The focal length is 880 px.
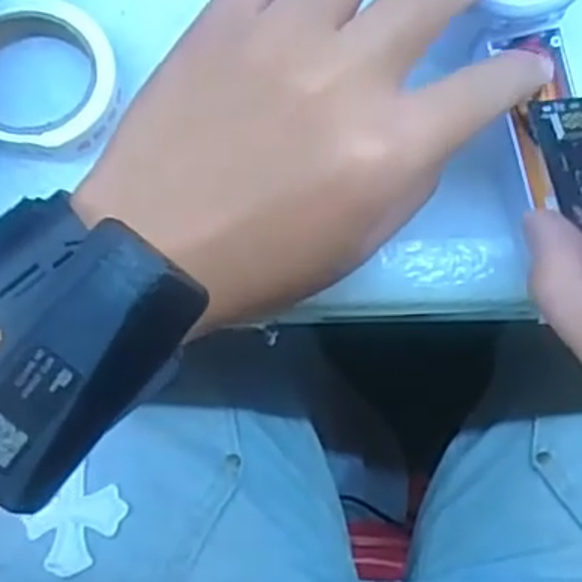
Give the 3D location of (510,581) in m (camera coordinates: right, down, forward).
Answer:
(0.119, 0.157, 0.477)

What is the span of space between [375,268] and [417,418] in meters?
0.51

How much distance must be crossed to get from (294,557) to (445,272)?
23.1 cm

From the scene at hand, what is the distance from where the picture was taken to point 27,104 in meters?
0.33

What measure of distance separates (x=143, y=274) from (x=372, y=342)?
23.13 inches

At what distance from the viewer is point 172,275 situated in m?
0.20

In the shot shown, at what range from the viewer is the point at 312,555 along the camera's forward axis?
1.603 feet

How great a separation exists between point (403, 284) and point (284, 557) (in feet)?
0.73

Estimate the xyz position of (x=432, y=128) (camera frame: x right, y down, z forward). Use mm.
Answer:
(39, -45, 241)

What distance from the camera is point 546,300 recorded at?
0.25 m

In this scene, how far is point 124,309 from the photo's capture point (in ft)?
0.66

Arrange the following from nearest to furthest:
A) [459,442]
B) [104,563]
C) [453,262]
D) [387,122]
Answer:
[387,122], [453,262], [104,563], [459,442]

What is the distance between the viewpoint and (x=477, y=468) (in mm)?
543

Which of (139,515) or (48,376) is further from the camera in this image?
(139,515)

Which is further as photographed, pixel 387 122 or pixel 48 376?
pixel 387 122

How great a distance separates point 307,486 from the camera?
0.51 metres

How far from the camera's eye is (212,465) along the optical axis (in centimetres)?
47.4

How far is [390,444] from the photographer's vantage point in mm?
769

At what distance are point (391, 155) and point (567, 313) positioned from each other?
2.55 inches

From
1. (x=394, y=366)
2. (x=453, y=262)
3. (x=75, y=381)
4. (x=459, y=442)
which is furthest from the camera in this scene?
(x=394, y=366)

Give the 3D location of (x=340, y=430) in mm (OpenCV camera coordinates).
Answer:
(41, 114, 723)

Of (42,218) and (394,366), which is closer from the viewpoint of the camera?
(42,218)

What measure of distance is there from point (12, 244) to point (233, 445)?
25.8cm
